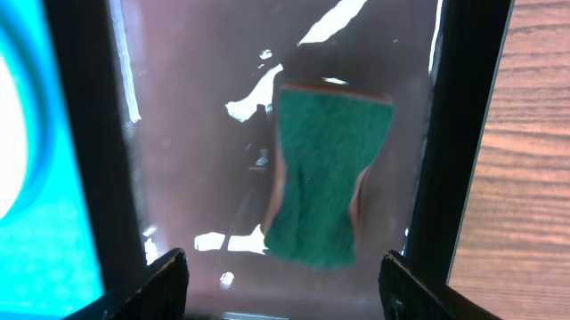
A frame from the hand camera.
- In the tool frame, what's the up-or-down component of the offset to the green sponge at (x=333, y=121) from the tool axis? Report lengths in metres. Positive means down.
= -0.033
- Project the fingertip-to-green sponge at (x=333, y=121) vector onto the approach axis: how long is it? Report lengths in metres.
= 0.052
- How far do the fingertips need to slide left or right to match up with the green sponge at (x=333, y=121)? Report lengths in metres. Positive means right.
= 0.022
